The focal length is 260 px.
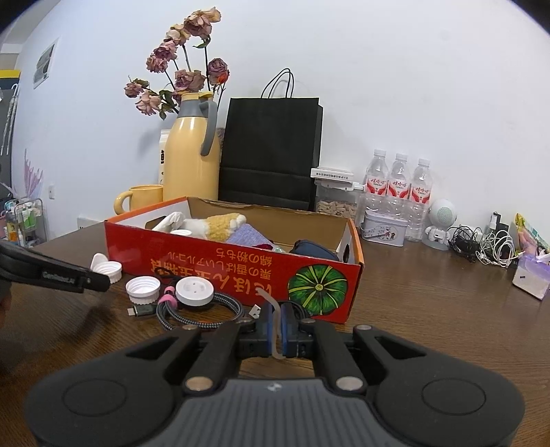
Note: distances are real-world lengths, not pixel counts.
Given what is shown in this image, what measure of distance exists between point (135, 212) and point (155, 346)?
338mm

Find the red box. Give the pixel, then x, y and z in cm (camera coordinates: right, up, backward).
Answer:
(206,265), at (-7.4, -1.8, -26.8)

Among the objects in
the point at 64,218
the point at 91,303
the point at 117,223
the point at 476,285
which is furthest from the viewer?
the point at 64,218

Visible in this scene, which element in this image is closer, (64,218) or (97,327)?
(97,327)

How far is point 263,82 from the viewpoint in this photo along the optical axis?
0.656 meters

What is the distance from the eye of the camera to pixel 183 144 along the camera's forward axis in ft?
1.682

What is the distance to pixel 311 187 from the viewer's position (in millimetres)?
603

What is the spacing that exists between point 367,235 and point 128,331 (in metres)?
0.525

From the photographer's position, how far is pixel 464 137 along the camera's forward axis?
53.4cm

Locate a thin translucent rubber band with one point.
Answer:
(267, 295)

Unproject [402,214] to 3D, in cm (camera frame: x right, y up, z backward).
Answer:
(33.3, 8.8, -61.2)

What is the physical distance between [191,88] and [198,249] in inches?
19.77

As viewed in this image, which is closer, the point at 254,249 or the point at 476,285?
the point at 254,249

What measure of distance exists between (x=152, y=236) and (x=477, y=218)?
2.673 feet

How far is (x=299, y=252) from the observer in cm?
29.5

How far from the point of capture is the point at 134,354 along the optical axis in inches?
2.56

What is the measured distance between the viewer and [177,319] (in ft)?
0.694

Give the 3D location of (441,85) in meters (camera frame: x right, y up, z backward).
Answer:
(0.475, 0.466, -0.507)

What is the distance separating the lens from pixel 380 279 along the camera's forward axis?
0.379 meters
